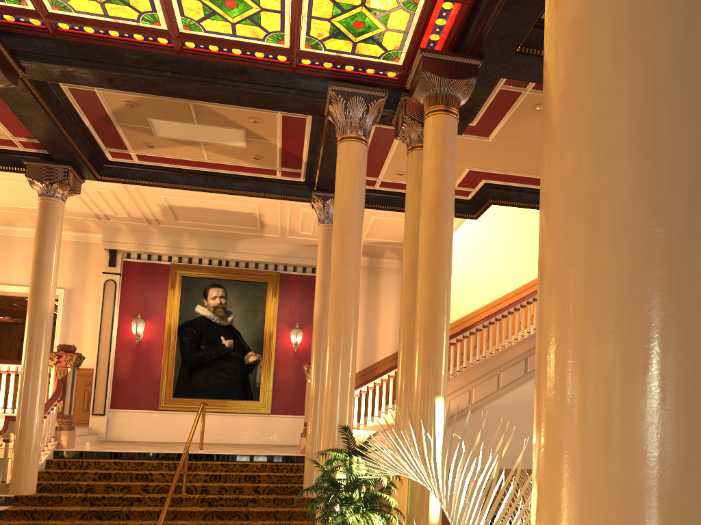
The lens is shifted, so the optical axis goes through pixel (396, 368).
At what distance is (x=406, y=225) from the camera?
270 inches

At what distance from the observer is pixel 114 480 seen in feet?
30.8

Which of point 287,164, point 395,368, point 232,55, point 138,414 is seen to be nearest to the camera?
point 232,55

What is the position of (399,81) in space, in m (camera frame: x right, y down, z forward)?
(-0.02, -3.37, 6.96)

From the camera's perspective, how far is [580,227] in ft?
3.42

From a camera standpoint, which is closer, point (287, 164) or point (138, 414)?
point (287, 164)

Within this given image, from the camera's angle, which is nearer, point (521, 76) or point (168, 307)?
point (521, 76)

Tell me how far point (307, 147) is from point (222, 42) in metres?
2.52

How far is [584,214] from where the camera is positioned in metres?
1.04

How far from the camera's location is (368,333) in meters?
15.1

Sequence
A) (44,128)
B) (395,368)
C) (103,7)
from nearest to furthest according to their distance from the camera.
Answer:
1. (103,7)
2. (44,128)
3. (395,368)

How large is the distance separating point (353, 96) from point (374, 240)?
23.3ft

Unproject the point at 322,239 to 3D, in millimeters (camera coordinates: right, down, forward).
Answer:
(-1274, -2131, 9832)

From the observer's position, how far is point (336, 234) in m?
6.66

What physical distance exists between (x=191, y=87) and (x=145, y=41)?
2.02 ft

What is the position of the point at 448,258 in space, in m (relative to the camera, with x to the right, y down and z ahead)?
(0.50, -1.11, 5.99)

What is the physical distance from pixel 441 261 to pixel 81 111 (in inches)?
224

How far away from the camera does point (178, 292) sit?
1398 centimetres

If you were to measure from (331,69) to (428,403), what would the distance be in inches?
160

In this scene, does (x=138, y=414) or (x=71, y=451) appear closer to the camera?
(x=71, y=451)

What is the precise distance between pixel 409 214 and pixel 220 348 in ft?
28.0

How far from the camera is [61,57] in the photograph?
21.0ft

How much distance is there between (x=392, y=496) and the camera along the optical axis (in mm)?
6624
